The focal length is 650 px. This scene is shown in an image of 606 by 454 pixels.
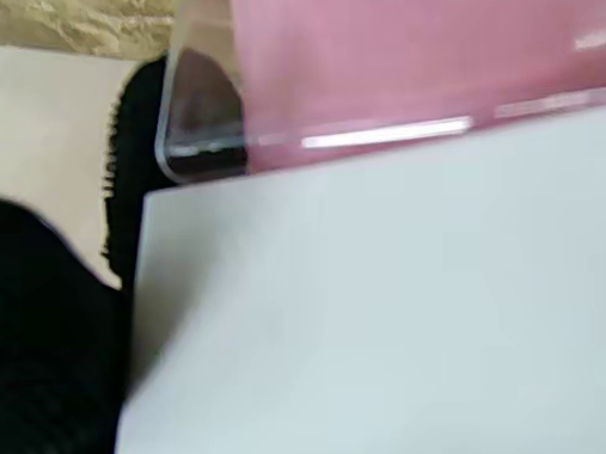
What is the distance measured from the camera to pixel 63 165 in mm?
523

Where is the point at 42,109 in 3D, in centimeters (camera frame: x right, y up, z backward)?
(-19.7, 8.8, -52.0)

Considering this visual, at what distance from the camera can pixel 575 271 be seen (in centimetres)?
5.4

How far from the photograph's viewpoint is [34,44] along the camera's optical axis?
0.469 m

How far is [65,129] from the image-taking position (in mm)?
520

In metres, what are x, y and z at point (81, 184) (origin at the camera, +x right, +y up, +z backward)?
(-0.170, 0.031, -0.521)

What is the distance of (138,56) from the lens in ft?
1.495

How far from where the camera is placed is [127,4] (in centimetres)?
38.0

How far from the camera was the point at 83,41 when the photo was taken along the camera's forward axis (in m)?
0.445

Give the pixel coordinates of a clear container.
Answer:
[542, 11]

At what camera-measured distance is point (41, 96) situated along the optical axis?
0.519m
